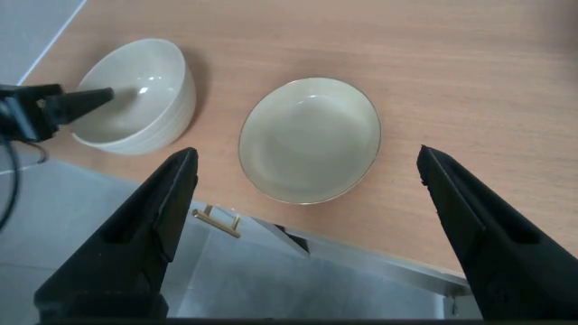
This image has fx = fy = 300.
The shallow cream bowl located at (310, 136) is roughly 5.6 inches across.
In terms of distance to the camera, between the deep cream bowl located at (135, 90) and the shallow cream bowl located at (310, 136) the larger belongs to the deep cream bowl.
